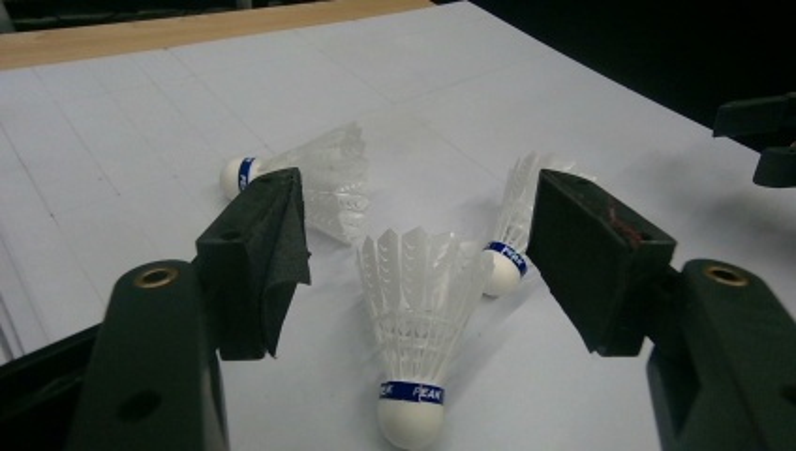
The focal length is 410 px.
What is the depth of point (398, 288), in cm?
16.1
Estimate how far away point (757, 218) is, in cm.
32.8
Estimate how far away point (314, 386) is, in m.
0.17
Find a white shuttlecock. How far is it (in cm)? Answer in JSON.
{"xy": [423, 271], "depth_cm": 16.1}
